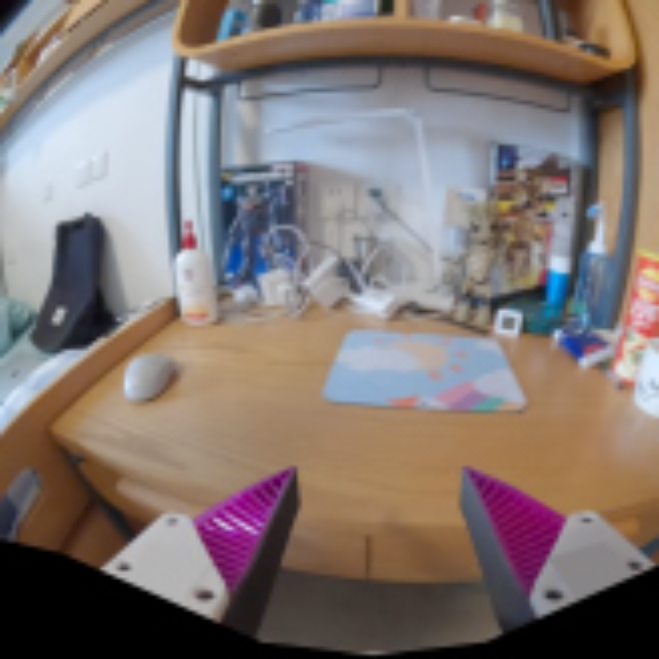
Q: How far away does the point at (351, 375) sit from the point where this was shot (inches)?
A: 18.9 inches
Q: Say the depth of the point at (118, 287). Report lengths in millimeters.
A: 1021 millimeters
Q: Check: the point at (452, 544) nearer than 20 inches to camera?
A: yes
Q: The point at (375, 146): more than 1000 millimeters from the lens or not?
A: no
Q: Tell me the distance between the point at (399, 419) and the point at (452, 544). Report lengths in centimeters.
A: 16.4 centimeters
